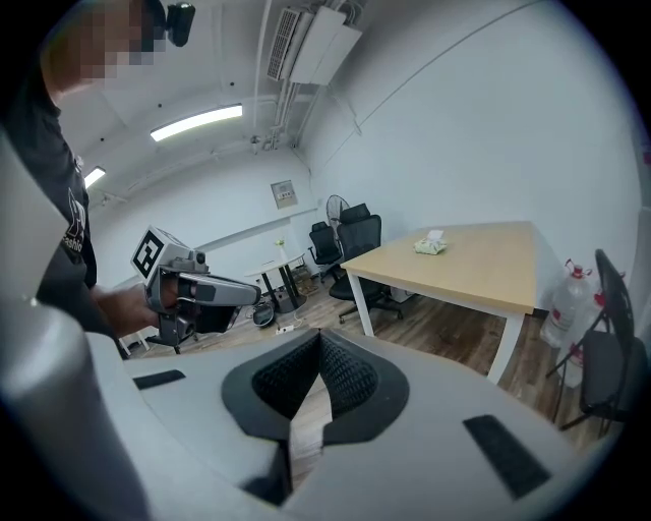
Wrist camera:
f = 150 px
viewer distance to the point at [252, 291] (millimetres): 179
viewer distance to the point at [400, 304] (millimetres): 1582
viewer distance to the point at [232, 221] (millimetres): 2846
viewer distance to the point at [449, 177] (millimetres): 1003
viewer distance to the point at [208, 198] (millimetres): 2609
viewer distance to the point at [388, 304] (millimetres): 1634
